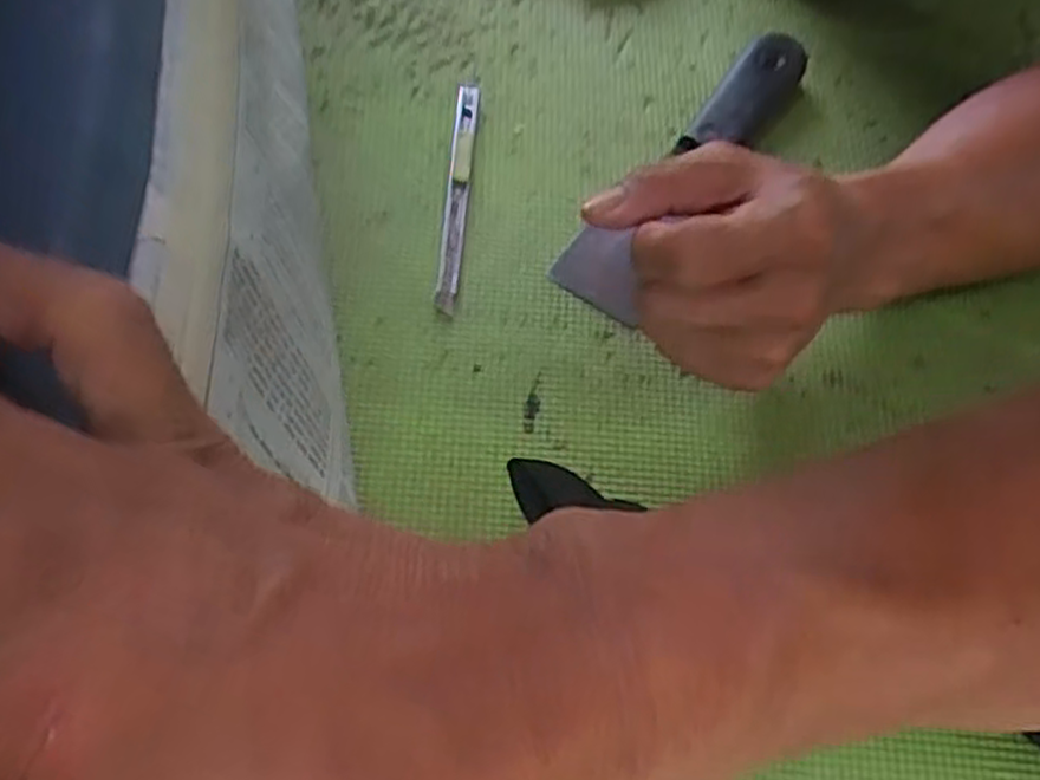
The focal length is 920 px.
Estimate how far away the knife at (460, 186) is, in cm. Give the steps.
Edges: (471, 82), (444, 316)
Real size across the view ~ 11.4 cm
Size in pixels = sqrt((471 - 444)**2 + (316 - 82)**2) = 236 px
Depth = focal length * real size / size in pixels = 920 * 11.4 / 236 = 44.4 cm
